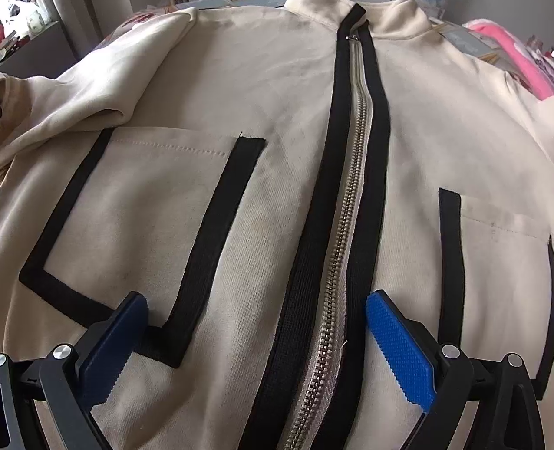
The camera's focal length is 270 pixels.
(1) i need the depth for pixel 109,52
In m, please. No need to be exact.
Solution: 0.17
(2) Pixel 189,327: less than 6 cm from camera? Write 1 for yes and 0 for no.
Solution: 0
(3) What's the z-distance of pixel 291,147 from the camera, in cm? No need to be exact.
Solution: 14
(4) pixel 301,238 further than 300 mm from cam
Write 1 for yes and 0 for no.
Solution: 0
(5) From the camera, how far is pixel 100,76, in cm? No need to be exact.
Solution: 14
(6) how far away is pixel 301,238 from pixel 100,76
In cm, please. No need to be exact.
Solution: 19
